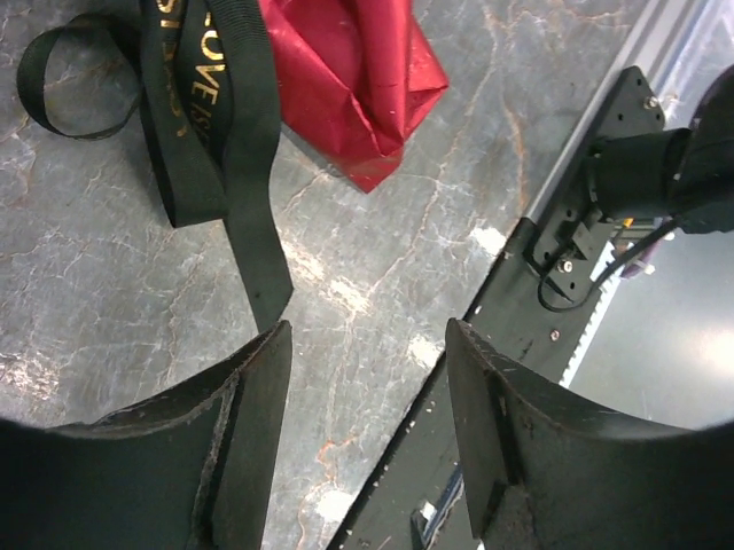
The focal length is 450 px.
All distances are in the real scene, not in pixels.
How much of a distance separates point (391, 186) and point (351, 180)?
2.8 cm

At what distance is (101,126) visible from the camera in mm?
196

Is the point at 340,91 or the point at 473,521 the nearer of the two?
the point at 473,521

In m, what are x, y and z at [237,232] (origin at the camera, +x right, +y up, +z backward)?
(-0.069, 0.023, -0.228)

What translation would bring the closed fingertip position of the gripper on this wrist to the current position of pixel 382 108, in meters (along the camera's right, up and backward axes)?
(0.006, 0.096, -0.057)

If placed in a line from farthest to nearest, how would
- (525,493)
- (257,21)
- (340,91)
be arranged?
1. (340,91)
2. (257,21)
3. (525,493)

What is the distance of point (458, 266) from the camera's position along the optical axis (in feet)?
1.001

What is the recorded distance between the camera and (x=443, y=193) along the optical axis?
11.56 inches

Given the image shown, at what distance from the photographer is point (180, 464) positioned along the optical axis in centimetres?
6.5

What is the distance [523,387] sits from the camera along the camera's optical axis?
0.299ft

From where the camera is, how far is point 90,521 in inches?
2.00

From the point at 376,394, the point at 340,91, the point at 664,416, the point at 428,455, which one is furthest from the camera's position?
the point at 664,416

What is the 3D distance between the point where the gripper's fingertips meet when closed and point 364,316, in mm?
123

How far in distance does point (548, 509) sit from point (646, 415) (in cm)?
46.1

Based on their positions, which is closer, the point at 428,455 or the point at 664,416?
the point at 428,455

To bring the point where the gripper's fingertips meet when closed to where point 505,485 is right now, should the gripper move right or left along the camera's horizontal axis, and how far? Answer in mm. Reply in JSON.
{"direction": "right", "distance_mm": 26}

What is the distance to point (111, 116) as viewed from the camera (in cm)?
19.7

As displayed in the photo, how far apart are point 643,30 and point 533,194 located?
0.200 meters

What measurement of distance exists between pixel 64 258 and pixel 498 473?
196 mm

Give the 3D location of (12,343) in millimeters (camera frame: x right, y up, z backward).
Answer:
(-152, -28, -186)

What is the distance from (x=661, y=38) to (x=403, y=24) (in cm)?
34.8

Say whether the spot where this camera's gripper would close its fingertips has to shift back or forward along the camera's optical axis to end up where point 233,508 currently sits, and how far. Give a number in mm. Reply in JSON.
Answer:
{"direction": "back", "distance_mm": 60}

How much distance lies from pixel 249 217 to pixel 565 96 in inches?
10.49

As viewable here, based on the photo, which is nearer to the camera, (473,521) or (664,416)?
(473,521)

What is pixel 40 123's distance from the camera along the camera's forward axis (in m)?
0.184

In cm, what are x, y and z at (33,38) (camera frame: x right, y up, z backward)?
(-13.8, 9.7, -18.1)

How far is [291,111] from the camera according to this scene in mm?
220
